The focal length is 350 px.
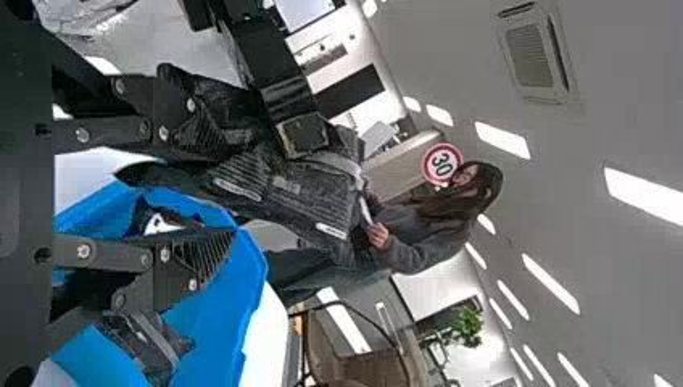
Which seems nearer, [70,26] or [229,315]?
[229,315]

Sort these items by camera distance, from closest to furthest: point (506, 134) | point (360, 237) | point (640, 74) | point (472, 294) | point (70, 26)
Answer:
point (360, 237) < point (70, 26) < point (640, 74) < point (506, 134) < point (472, 294)

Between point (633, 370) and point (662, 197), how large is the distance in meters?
2.670

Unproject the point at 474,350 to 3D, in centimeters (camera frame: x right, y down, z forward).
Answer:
(284.4, 352.4, 772.0)

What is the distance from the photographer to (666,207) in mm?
2326

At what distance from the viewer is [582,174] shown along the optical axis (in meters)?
3.171

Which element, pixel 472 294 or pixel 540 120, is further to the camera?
pixel 472 294

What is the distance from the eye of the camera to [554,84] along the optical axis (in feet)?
9.609

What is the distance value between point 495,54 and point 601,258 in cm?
234.9

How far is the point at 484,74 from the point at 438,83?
1510 millimetres

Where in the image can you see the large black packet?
[295,192]

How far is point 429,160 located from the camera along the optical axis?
3874mm

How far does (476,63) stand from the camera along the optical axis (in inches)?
160.16

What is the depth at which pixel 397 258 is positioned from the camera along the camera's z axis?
53.91 inches

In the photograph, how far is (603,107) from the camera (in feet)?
8.347

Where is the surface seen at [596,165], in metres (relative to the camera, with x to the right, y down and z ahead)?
(2.110, -0.226, 2.919)

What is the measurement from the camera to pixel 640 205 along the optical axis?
8.300 feet

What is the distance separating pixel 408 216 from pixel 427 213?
3.47 inches
